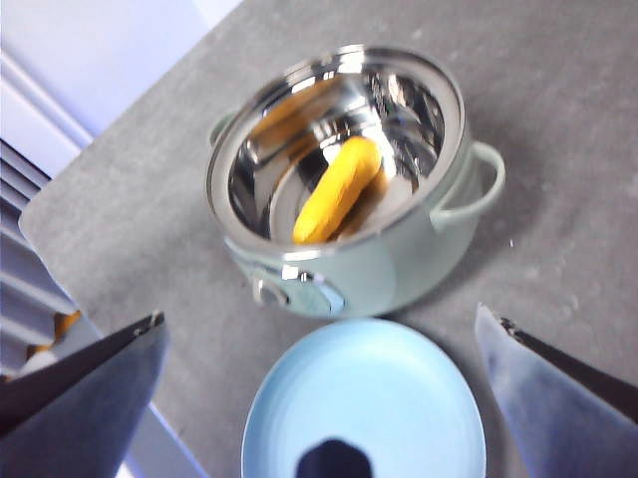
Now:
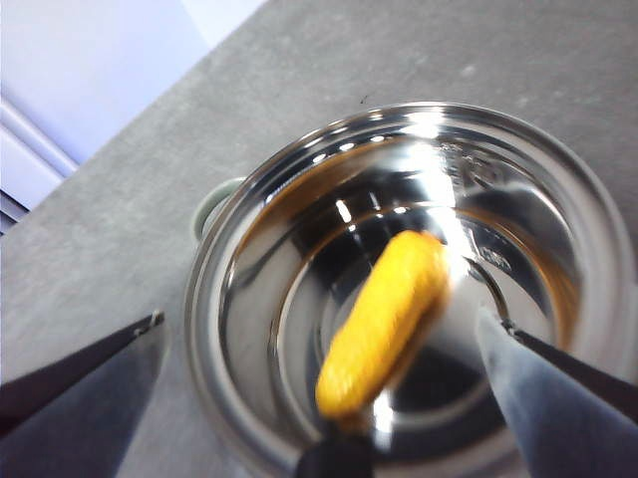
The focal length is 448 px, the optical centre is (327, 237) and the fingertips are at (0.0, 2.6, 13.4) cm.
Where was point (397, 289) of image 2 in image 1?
[344, 171]
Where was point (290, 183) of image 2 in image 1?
[278, 104]
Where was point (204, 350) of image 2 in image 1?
[220, 201]
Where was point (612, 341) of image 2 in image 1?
[449, 171]
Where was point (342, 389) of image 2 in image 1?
[308, 230]
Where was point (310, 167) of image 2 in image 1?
[290, 93]
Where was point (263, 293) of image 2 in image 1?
[260, 183]
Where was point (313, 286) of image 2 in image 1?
[295, 183]
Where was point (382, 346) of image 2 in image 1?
[333, 204]
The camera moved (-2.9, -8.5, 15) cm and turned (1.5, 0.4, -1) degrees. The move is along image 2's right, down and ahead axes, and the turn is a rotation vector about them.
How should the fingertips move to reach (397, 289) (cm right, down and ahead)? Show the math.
In image 1: (344, 171)
Lens distortion: small
Corrected for the turn = (344, 171) rotated by (-1.5, -0.4, 1) degrees = (342, 183)
Parallax in y = 183 - 289 = -106 px
Pixels from centre = 183 - 237 = -54 px
Depth = (focal length × move down - pixels from centre × move ahead) / parallax = (448 × (-8.5) - (-54) × 15) / (-106) = (-3808 - (-810)) / (-106) = -2998 / (-106) = 28.3 cm
Right of the camera = (x - centre x) × depth / focal length = (397 - 327) × 28.3 / 448 = 4.4 cm
Down from the camera = (y - centre y) × depth / focal length = (289 - 237) × 28.3 / 448 = 3.3 cm
From the fingertips = (right, down, depth) - fingertips = (4.4, 3.3, 28.3) - (0.0, 2.6, 13.4) = (4.4, 0.7, 14.9) cm
Between the fingers? no
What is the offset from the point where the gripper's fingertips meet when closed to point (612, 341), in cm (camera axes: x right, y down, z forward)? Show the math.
In image 1: (449, 171)
Lens distortion: small
Corrected for the turn = (449, 171) rotated by (-1.5, -0.4, 1) degrees = (446, 185)
Parallax in x = 446 - 612 = -166 px
Pixels from centre = 446 - 327 = 119 px
Depth = (focal length × move right - pixels from centre × move ahead) / parallax = (448 × (-2.9) - 119 × 15) / (-166) = (-1299.2 - 1785) / (-166) = -3084.2 / (-166) = 18.6 cm
Right of the camera = (x - centre x) × depth / focal length = (612 - 327) × 18.6 / 448 = 11.8 cm
Down from the camera = (y - centre y) × depth / focal length = (341 - 237) × 18.6 / 448 = 4.3 cm
From the fingertips = (right, down, depth) - fingertips = (11.8, 4.3, 18.6) - (0.0, 2.6, 13.4) = (11.8, 1.7, 5.2) cm
Between the fingers? no
